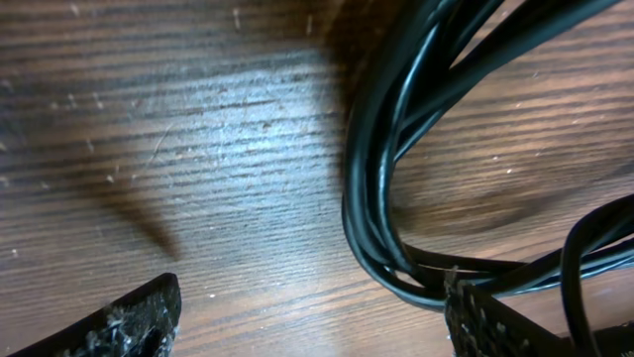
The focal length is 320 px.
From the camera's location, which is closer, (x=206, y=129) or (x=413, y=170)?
(x=206, y=129)

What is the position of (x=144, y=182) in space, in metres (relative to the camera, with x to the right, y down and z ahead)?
(-0.042, 0.001, 0.077)

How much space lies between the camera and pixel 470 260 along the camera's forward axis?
0.388 feet

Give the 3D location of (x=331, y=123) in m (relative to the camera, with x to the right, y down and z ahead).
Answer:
(0.003, -0.013, 0.075)

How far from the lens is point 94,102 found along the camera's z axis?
0.061 metres

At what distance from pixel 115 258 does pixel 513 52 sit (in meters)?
0.114

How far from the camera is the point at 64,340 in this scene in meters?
0.057

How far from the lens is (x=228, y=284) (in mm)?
117

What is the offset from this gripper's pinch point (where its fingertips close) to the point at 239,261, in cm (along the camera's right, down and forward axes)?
(-2.5, -0.6, 1.3)

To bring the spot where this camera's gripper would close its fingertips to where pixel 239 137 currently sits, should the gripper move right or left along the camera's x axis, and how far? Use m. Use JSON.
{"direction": "left", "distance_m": 0.017}

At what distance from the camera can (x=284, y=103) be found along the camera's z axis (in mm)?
69

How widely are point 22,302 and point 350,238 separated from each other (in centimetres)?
10.6

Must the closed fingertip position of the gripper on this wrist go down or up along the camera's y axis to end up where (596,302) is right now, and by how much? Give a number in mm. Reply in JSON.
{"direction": "down", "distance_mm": 55}

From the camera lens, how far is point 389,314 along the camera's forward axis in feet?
0.553

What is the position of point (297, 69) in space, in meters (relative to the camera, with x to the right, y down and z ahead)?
(-0.004, -0.022, 0.064)

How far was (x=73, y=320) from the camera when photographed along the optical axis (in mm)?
115

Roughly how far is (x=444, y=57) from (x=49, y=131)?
3.14 inches

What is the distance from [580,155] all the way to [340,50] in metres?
0.090

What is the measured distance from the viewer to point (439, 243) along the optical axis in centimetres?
12.5

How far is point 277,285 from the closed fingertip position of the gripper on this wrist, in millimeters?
33

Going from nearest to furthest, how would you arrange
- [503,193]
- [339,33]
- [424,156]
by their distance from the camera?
[339,33], [424,156], [503,193]

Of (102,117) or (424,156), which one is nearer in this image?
(102,117)

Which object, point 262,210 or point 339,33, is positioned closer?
point 339,33

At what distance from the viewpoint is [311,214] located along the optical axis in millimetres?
98

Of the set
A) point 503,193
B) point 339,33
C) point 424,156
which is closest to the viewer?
point 339,33

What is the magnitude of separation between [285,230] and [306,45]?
58mm
